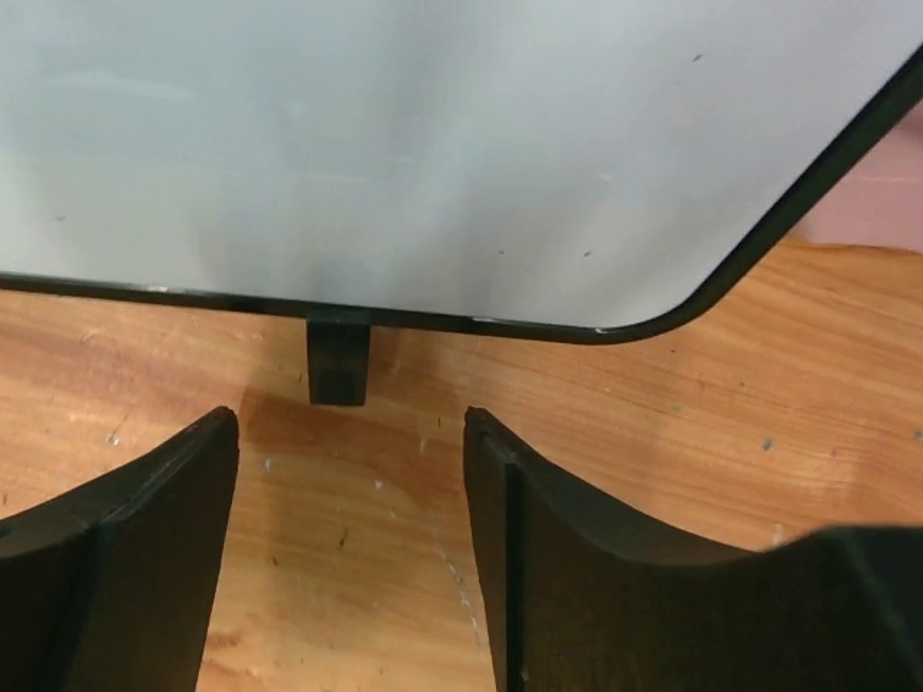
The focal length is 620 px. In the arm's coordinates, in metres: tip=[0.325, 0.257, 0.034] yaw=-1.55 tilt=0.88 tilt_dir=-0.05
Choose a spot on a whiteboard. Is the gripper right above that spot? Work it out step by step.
Whiteboard: pixel (485, 159)
Spot straight below the gripper: (348, 418)
Error right in the image ≈ 0.019 m
Error up in the image ≈ 0.047 m
Image right, in the arm's axes = (cos(yaw), sin(yaw)) = (cos(-1.55), sin(-1.55)) = (0.021, -1.000)
Image up, in the arm's axes = (-sin(yaw), cos(yaw)) = (1.000, 0.021)
Move = error right · image right + error up · image up = 0.019 · (0.021, -1.000) + 0.047 · (1.000, 0.021) = (0.047, -0.018) m
New position = tip + move = (0.325, 0.257) + (0.047, -0.018) = (0.372, 0.239) m
Length of the move = √(0.047² + (-0.018)²) = 0.050 m
Lined up (within 0.02 m)? 0.050 ≥ 0.02, so no
